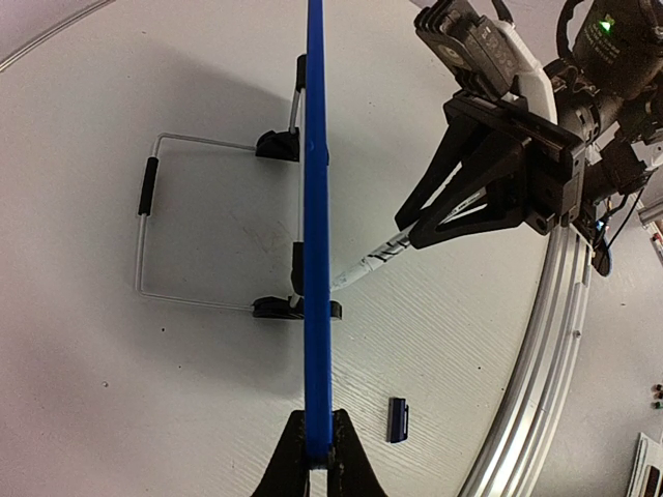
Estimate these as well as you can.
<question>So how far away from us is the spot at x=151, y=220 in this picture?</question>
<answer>284 mm</answer>
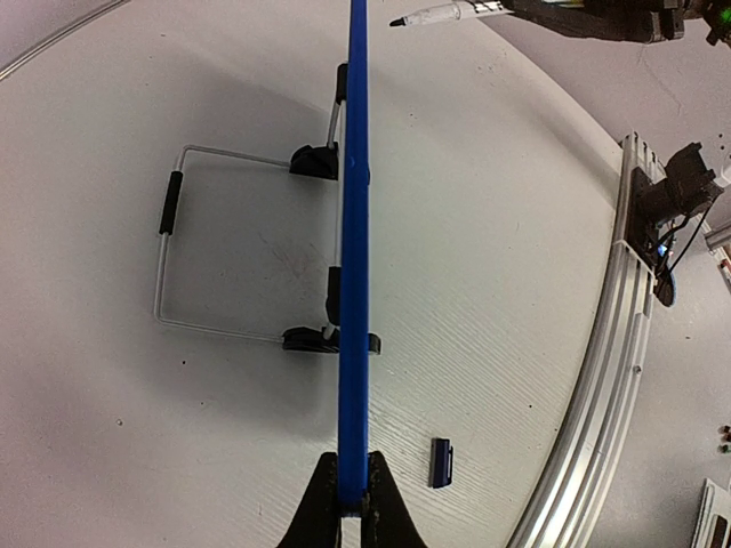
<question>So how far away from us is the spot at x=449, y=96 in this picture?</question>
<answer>456 mm</answer>
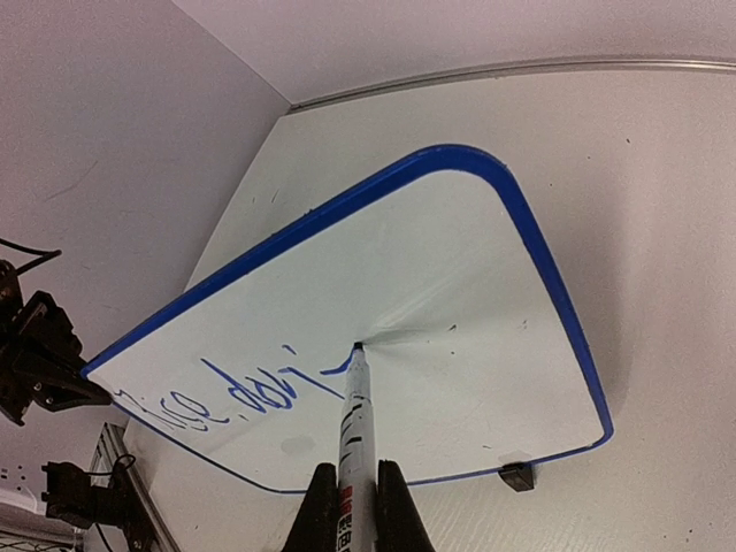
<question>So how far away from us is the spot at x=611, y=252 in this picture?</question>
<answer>258 mm</answer>
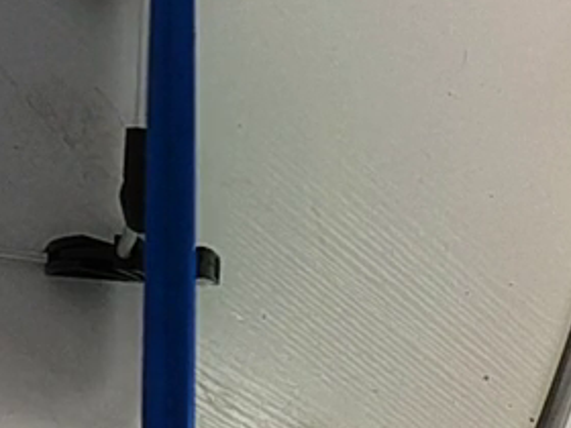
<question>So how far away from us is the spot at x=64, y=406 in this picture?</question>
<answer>270 mm</answer>
